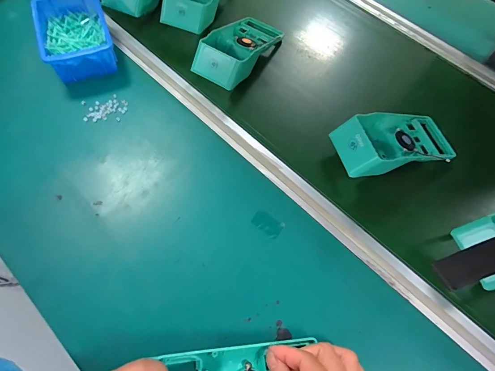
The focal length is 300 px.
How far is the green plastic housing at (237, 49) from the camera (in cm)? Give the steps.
Edges: (259, 21), (205, 79)
Actual size ~ 13.3 cm
Apparent size = sqrt((259 - 205)**2 + (79 - 21)**2) = 79 px
Depth = focal length * actual size / apparent size = 300 * 13.3 / 79 = 50.5 cm
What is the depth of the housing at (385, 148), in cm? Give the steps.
Edges: (336, 151), (440, 131)
Actual size ~ 15.5 cm
Apparent size = sqrt((440 - 336)**2 + (151 - 131)**2) = 106 px
Depth = focal length * actual size / apparent size = 300 * 15.5 / 106 = 43.9 cm
